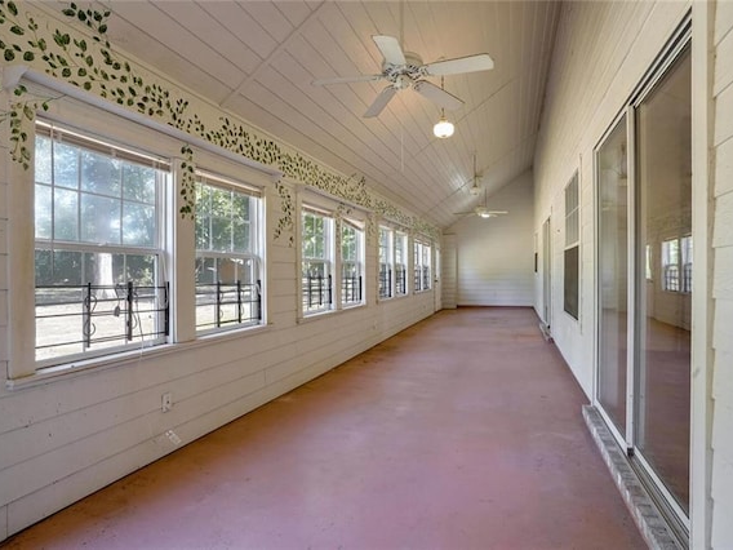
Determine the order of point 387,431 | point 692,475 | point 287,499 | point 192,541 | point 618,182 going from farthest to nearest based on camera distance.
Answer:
point 387,431 → point 618,182 → point 287,499 → point 192,541 → point 692,475

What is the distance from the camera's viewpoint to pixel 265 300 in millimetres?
3864

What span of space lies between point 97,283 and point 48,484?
107cm

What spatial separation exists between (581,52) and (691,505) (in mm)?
3757

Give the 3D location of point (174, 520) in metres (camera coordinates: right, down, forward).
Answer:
(-0.95, 1.22, 2.08)

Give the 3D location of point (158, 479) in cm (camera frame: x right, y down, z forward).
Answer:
(-124, 122, 249)

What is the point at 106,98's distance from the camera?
2.34 meters

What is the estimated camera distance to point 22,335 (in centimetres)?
200

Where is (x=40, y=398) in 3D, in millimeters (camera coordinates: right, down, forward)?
(-1630, 617, 2087)

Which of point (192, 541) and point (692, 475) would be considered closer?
point (692, 475)

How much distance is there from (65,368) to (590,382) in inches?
149

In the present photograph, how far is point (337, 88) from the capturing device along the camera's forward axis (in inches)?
148

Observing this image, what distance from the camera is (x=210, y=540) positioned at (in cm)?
193

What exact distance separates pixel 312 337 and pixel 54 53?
3.37m

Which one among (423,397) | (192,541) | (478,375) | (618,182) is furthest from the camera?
(478,375)

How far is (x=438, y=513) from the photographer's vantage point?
211cm

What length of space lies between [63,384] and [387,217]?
19.2 feet

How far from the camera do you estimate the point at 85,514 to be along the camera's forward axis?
2.13 meters

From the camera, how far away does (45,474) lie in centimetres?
210

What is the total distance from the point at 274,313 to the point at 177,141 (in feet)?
5.74

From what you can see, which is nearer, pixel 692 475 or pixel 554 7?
pixel 692 475

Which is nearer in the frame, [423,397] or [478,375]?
[423,397]

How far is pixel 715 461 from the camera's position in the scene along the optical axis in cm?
132
